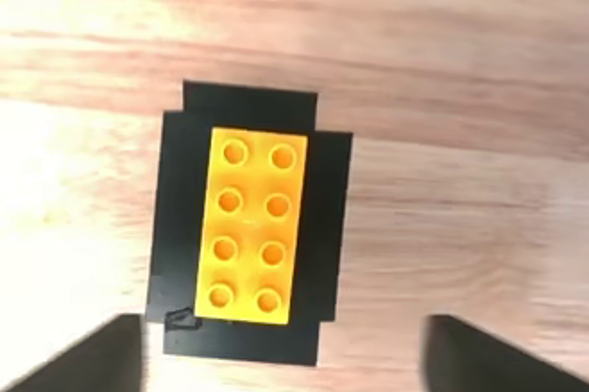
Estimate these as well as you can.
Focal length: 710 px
depth reading for the yellow brick at x=256, y=172	24.1 centimeters
the yellow brick at x=256, y=172 breadth	3.2 centimeters
length of the yellow brick at x=256, y=172	6.4 centimeters
